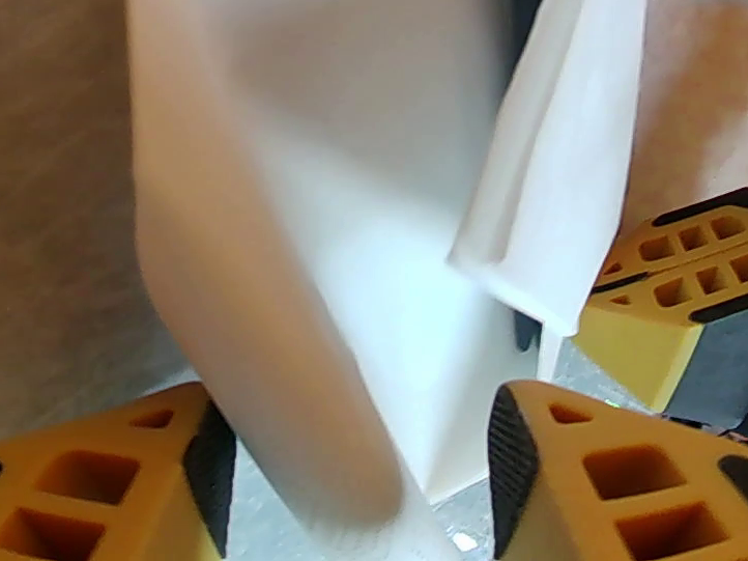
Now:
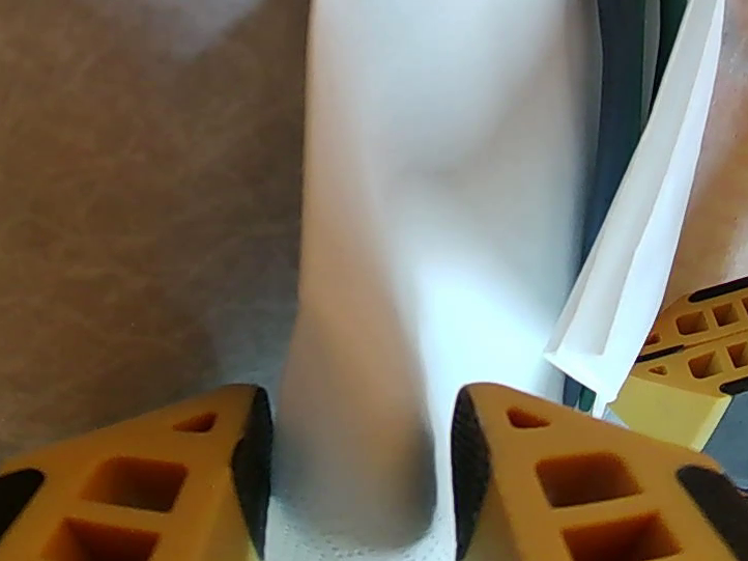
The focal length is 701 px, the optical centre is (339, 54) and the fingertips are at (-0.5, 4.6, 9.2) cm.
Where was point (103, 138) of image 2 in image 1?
out of view
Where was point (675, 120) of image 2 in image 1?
out of view
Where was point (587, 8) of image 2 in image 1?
out of view
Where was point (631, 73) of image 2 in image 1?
out of view
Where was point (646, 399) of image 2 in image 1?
[610, 332]
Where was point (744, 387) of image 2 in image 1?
[717, 314]
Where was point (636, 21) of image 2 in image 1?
out of view
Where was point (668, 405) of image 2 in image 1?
[634, 337]
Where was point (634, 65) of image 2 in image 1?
out of view
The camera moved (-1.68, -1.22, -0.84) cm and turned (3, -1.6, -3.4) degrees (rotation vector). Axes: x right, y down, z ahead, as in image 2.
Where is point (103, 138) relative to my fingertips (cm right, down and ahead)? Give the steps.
In image 1: out of view, so can't triangulate
Depth ≈ 7.6 cm
Right of the camera ≈ -2.7 cm
Down from the camera ≈ 1.0 cm
Offset = (right, down, depth) − fingertips = (-2.7, 1.0, 7.6) − (-0.5, 4.6, 9.2) = (-2.2, -3.6, -1.6) cm
Between the fingers? no
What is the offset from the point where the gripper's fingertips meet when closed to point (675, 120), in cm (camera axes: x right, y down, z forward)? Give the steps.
In image 1: out of view, so can't triangulate
Depth ≈ 10.5 cm
Right of the camera ≈ 5.6 cm
Down from the camera ≈ 1.1 cm
Offset = (right, down, depth) − fingertips = (5.6, 1.1, 10.5) − (-0.5, 4.6, 9.2) = (6.1, -3.5, 1.3) cm
Between the fingers? no
